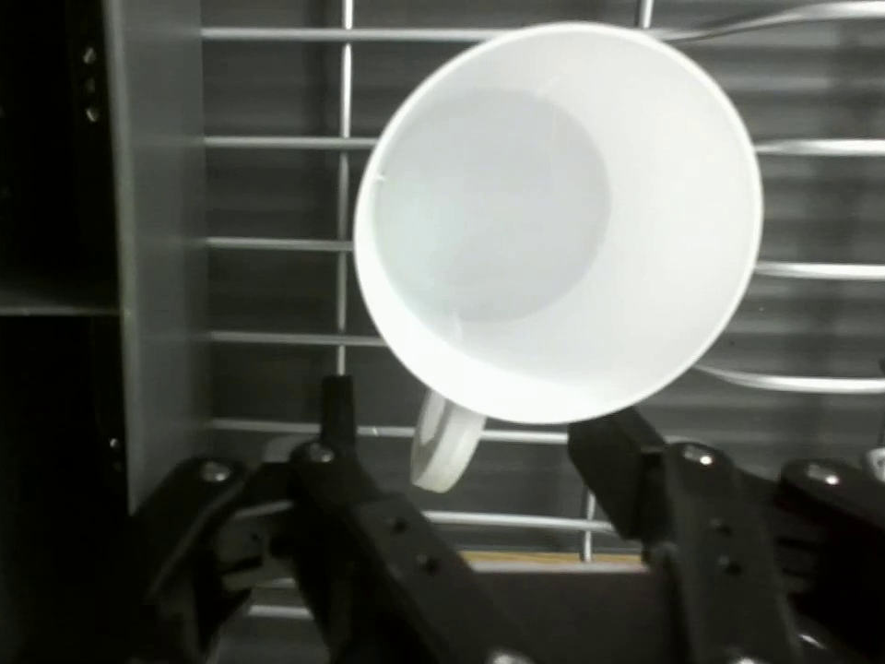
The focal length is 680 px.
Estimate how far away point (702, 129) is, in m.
0.121
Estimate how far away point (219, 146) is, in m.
0.209
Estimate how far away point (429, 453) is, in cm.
15.2
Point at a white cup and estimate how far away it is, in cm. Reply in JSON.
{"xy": [490, 171], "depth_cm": 18.7}
